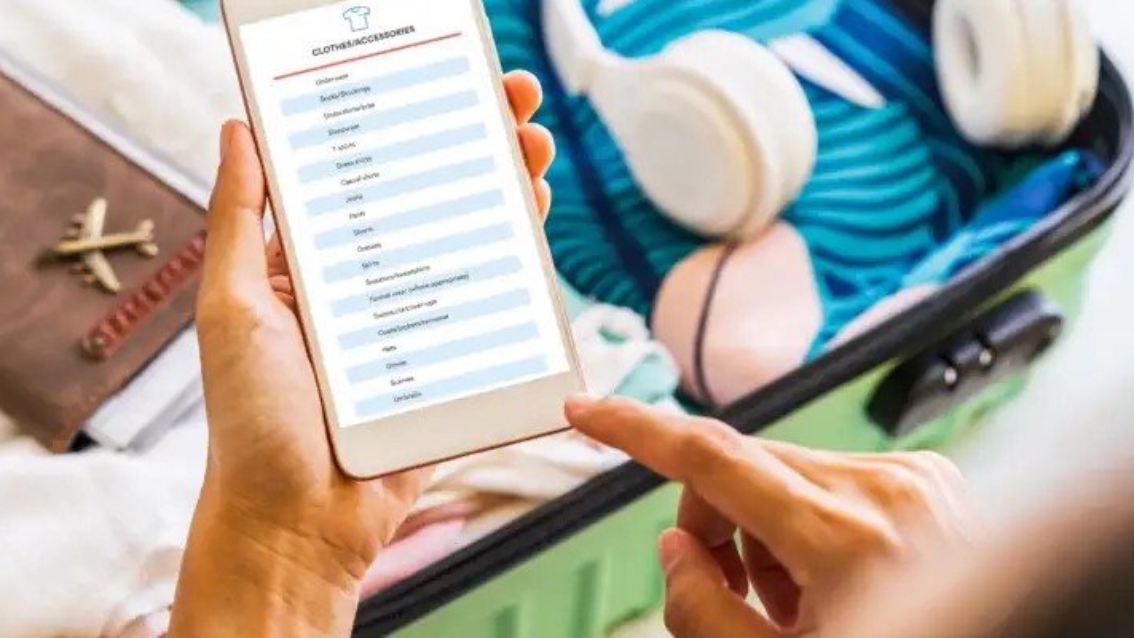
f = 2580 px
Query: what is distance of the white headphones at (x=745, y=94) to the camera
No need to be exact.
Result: 84 centimeters
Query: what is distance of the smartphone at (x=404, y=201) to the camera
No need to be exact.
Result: 70 centimeters
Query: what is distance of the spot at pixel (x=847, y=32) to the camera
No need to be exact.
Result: 95 centimeters
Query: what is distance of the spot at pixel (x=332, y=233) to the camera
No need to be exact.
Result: 70 centimeters
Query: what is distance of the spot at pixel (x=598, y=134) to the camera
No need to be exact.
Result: 91 centimeters
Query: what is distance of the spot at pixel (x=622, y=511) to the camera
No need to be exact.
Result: 78 centimeters
